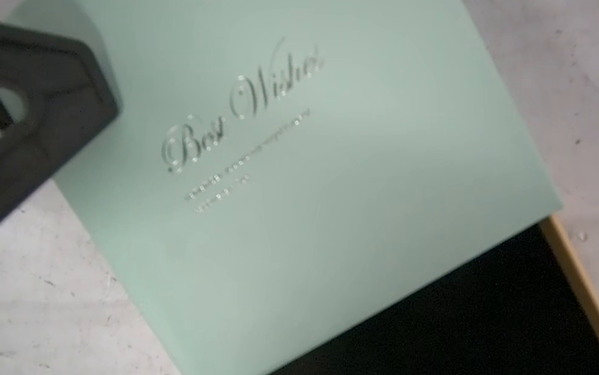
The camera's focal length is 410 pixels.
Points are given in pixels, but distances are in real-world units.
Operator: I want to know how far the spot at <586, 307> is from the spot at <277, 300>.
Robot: 0.083 m.
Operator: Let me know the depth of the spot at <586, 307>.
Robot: 0.098 m.
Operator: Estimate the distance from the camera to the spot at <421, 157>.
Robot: 0.081 m.
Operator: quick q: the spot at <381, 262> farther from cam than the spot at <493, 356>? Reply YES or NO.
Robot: NO.
